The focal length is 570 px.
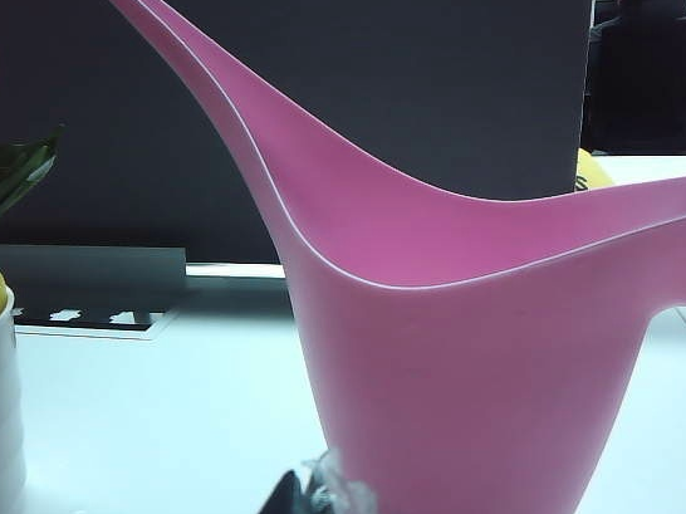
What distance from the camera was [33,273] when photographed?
0.681 metres

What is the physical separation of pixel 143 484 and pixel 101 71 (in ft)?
1.421

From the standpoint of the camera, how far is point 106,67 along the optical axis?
0.605m

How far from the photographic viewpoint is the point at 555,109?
0.537 metres

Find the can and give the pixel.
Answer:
(476, 371)

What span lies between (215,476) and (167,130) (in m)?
0.384

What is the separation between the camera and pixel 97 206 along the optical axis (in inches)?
26.40

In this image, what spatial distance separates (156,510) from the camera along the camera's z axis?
0.348 m

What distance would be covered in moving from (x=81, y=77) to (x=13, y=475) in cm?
43.4

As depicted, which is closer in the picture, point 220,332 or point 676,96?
point 220,332

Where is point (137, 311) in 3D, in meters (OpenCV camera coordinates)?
(-0.218, 0.057, 0.616)

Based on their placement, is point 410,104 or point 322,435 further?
point 410,104

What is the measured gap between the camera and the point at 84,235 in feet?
2.260

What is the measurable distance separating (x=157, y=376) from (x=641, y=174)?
0.901 metres

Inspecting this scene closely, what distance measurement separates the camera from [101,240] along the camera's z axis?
68.6cm

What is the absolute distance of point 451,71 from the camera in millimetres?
542

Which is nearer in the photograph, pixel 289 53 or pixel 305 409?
pixel 305 409

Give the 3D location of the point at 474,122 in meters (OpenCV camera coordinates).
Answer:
(0.128, -0.131, 0.553)
